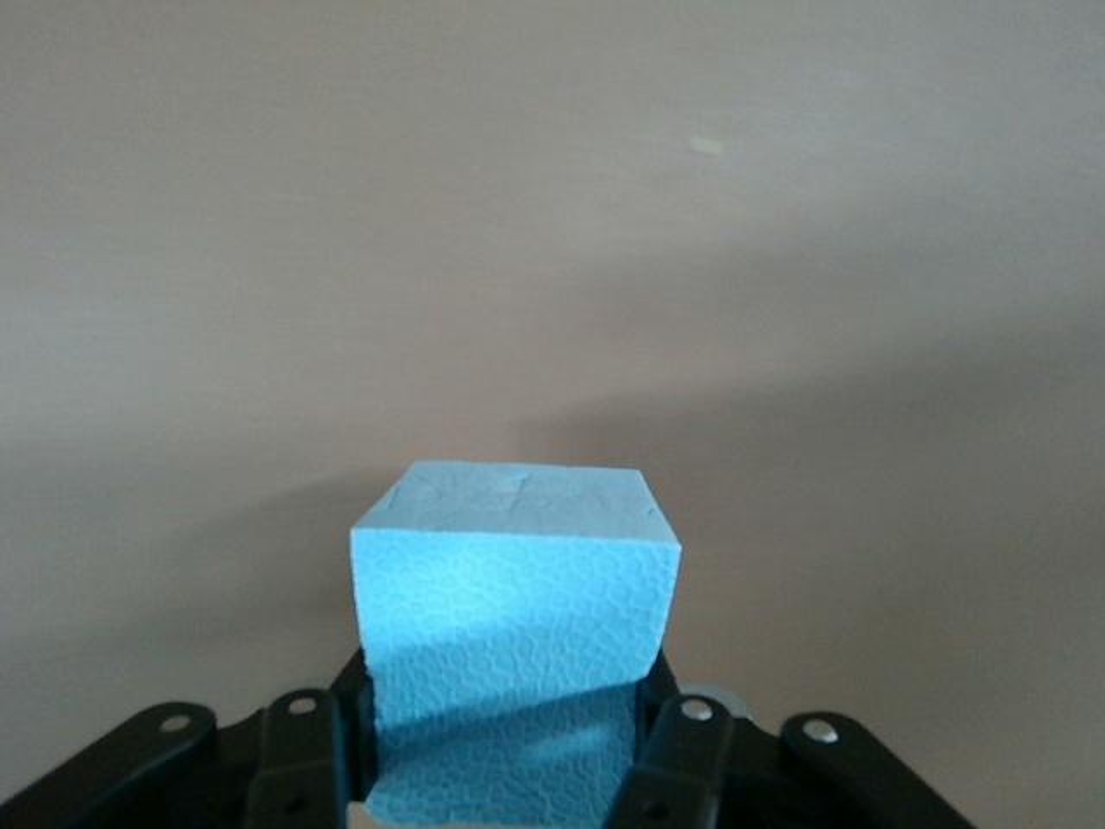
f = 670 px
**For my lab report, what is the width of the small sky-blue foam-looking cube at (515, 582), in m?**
0.054

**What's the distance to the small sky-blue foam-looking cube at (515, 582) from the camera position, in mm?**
112

